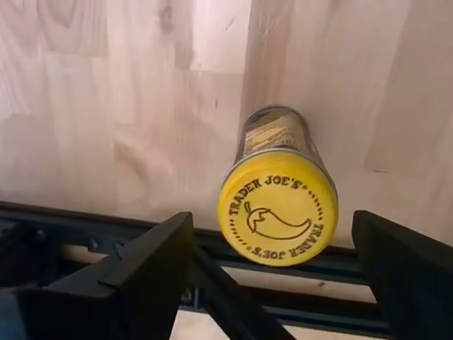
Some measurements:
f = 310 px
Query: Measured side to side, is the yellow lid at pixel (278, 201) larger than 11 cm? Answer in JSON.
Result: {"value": false}
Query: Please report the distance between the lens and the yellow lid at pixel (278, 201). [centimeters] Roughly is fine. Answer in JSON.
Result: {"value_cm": 12}
